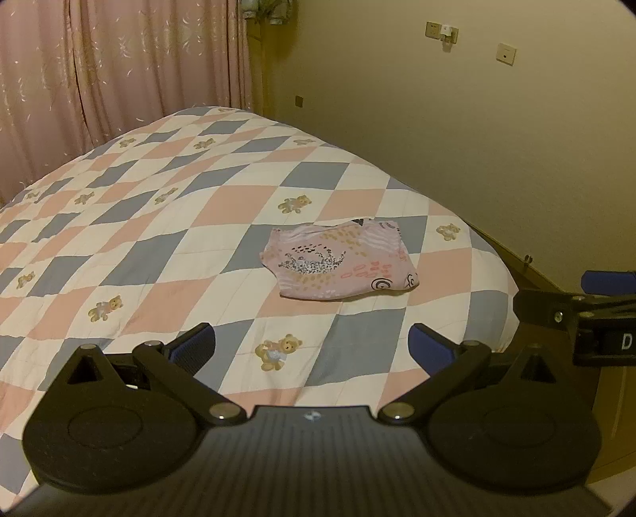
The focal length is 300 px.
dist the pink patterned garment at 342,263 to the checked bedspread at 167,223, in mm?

I'd say 410 millimetres.

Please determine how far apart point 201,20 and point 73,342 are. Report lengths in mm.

The distance is about 2004 millimetres.

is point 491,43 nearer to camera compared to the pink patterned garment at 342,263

No.

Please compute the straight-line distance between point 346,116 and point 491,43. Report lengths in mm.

I get 1156 millimetres.

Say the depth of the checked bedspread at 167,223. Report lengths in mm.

Maybe 629 millimetres.

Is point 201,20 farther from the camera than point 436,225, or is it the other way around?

Point 201,20 is the more distant one.

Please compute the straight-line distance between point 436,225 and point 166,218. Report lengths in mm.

That's roughly 653 millimetres.

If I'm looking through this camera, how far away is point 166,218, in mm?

Somewhere near 641 millimetres.

